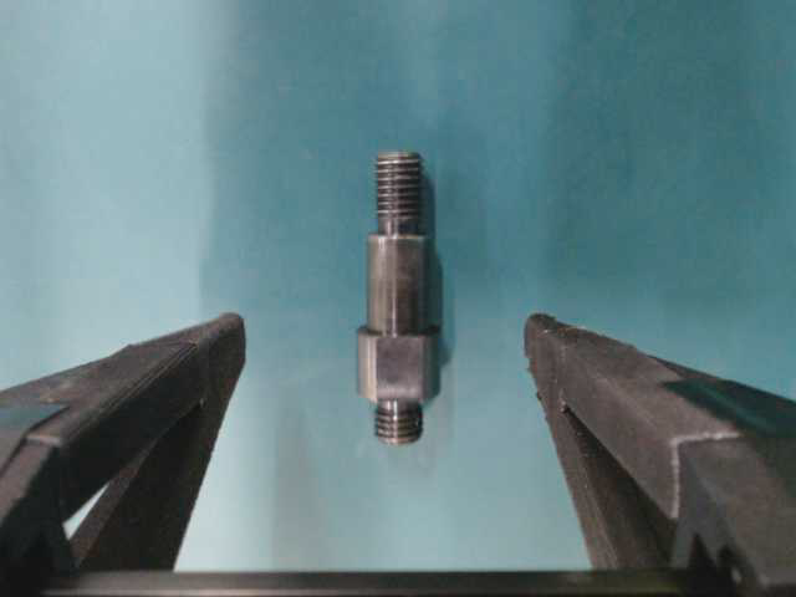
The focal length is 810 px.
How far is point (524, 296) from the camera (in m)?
0.20
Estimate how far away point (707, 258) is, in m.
0.20
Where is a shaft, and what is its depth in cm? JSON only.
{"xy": [399, 295], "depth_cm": 18.2}
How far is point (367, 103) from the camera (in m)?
0.18
